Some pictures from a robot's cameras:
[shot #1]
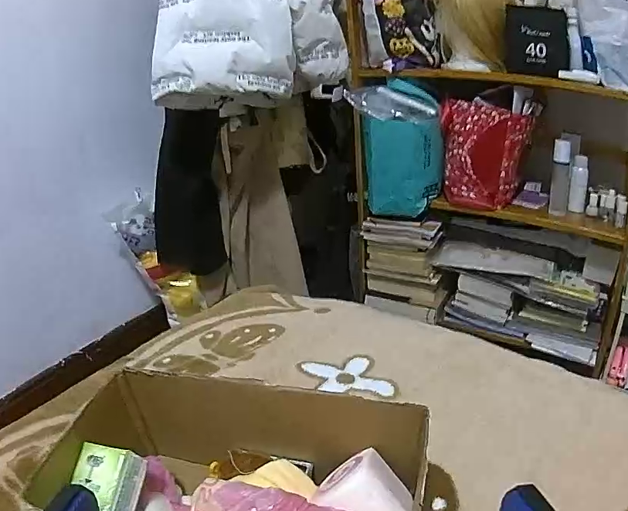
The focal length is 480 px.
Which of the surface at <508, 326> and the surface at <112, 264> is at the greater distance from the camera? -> The surface at <112, 264>.
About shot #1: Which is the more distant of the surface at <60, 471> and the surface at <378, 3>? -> The surface at <378, 3>.
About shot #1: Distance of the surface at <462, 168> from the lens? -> 108.3 cm.
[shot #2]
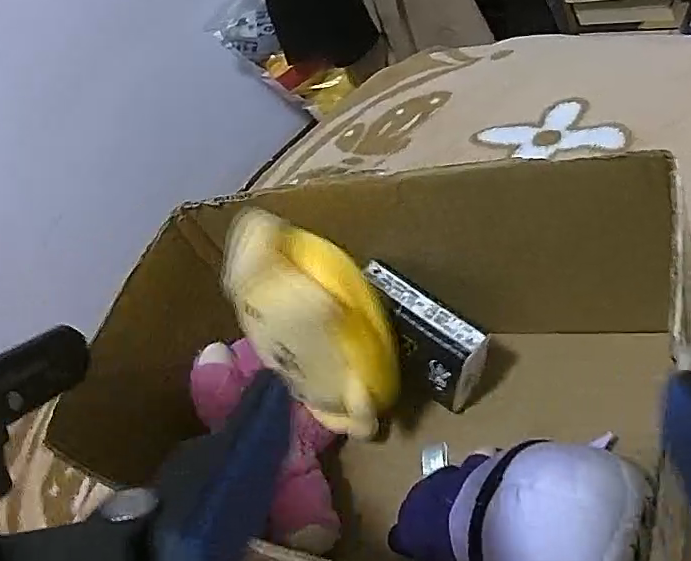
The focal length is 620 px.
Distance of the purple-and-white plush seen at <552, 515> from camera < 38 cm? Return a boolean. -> True
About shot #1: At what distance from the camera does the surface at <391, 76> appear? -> 108.9 cm.
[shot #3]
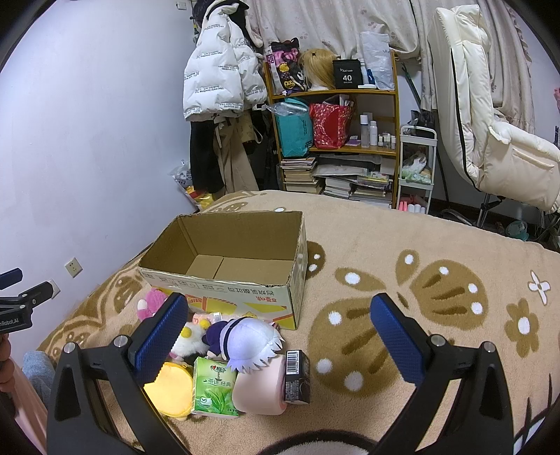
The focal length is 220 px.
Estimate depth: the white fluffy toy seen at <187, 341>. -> 24.9 cm.
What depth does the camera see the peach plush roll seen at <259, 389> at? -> 18.6 cm.
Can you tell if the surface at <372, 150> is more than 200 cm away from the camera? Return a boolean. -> False
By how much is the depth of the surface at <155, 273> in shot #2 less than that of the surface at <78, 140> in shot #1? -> 85.6 cm.
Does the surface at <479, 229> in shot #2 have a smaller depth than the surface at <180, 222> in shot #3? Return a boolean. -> True
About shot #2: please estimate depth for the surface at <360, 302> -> 24.7 cm.
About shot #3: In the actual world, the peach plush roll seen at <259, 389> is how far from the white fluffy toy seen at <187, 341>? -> 12.3 cm.
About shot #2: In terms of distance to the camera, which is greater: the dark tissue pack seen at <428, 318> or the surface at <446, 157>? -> The surface at <446, 157>.
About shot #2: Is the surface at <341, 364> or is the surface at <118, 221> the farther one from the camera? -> The surface at <118, 221>.
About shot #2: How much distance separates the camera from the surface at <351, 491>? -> 28.6 cm.
